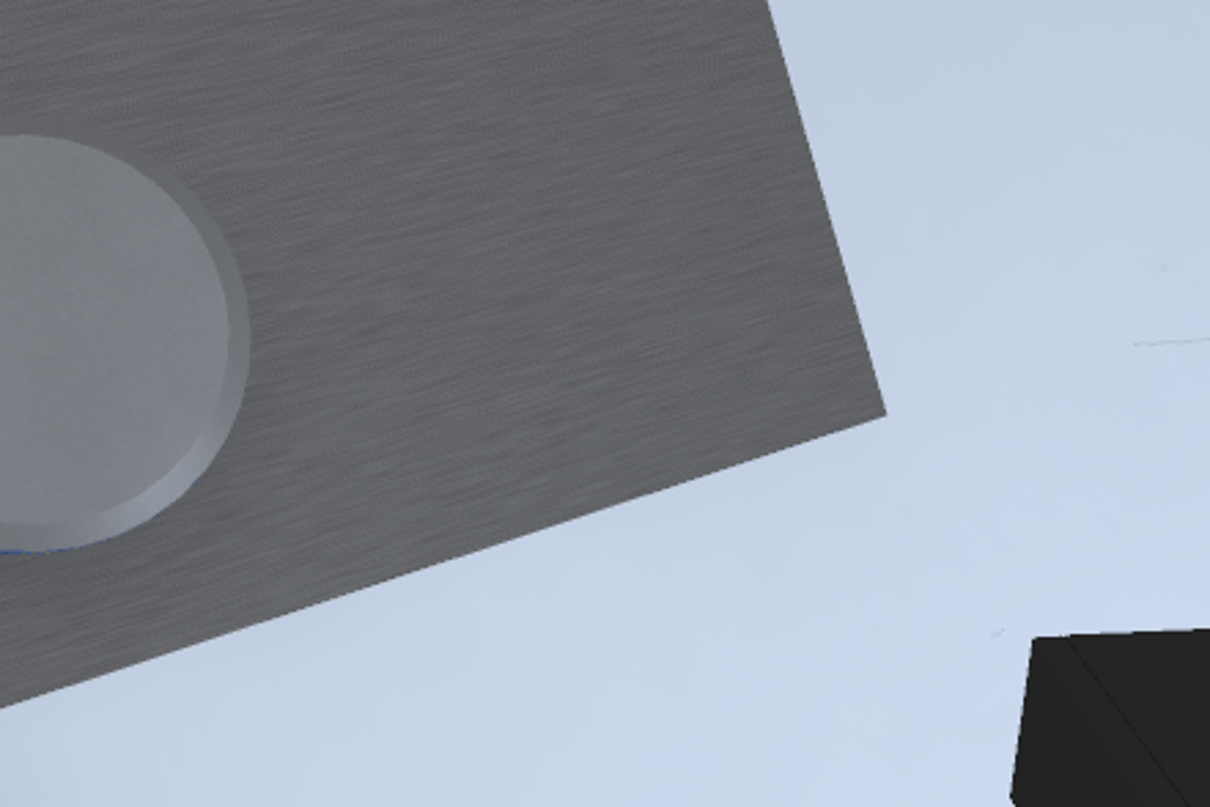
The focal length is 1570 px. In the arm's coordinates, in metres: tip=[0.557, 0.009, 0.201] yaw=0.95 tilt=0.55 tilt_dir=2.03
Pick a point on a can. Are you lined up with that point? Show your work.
Can: at (23, 333)
Going straight down, the gripper lands at: (119, 609)
Gap right in the image ≈ -0.021 m
Gap up in the image ≈ 0.045 m
Image right, in the arm's axes = (cos(yaw), sin(yaw)) = (cos(0.95), sin(0.95)) = (0.582, 0.813)
Image up, in the arm's axes = (-sin(yaw), cos(yaw)) = (-0.813, 0.582)
Move = gap right · image right + gap up · image up = -0.021 · (0.582, 0.813) + 0.045 · (-0.813, 0.582) = (-0.049, 0.009) m
Goal = tip + move = (0.557, 0.009) + (-0.049, 0.009) = (0.508, 0.018) m
Length of the move = √((-0.049)² + 0.009²) = 0.050 m
Lined up (within 0.02 m)? 0.050 ≥ 0.02, so no
